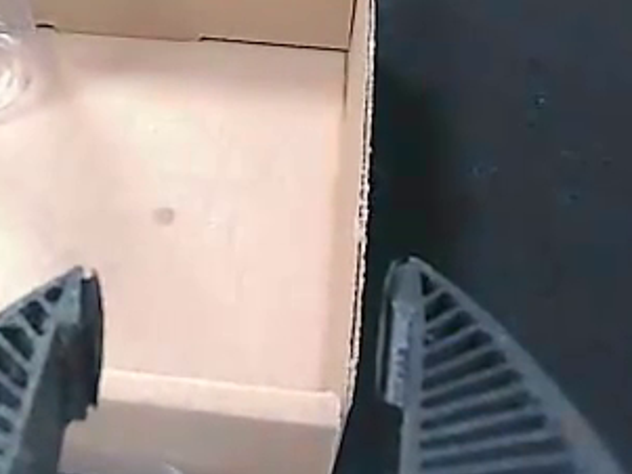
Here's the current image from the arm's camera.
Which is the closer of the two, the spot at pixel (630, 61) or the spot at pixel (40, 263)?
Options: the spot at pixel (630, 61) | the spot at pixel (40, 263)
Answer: the spot at pixel (40, 263)
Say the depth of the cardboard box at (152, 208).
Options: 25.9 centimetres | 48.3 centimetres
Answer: 25.9 centimetres
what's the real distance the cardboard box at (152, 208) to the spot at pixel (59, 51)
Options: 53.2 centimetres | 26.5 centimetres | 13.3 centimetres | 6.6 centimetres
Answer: 6.6 centimetres
